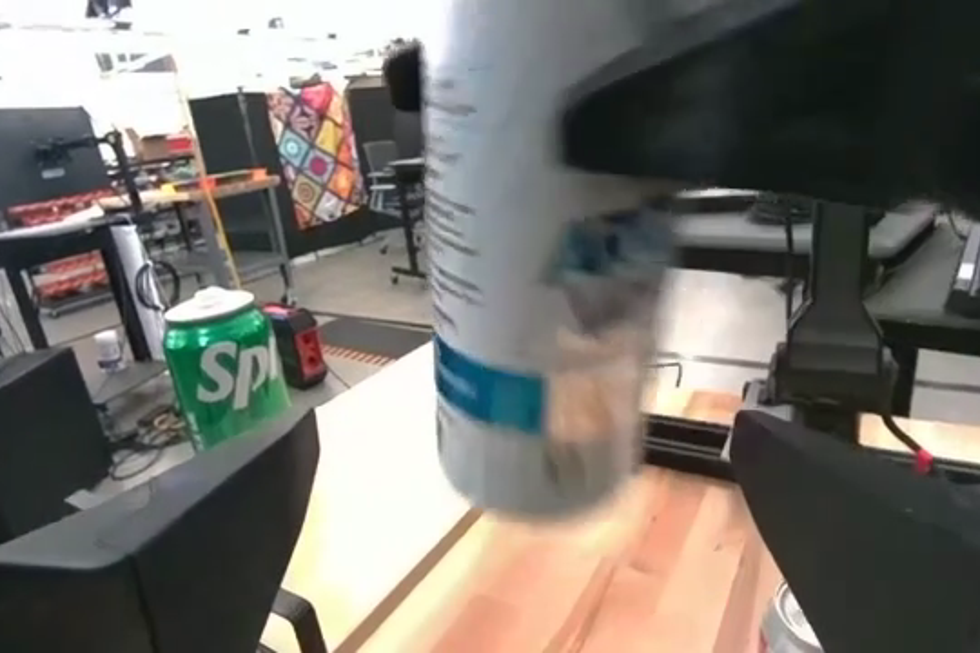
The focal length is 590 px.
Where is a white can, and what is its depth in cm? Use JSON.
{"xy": [547, 242], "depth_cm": 11.1}
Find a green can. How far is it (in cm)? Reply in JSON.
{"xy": [227, 380], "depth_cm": 34.8}
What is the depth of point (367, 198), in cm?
615.5
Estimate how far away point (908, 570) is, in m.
0.069
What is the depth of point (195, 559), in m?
0.068
